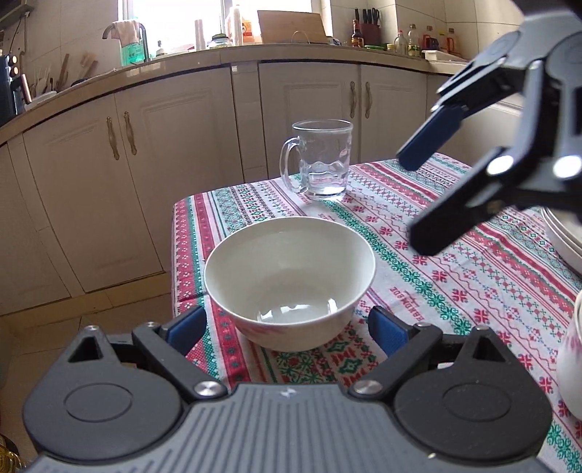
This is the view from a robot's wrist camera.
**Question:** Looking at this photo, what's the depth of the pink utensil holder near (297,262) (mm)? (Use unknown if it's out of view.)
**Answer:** unknown

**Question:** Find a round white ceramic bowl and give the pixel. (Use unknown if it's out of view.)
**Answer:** (290,280)

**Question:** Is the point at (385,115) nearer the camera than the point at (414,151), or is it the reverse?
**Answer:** point at (414,151)

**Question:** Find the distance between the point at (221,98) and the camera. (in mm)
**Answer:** 736

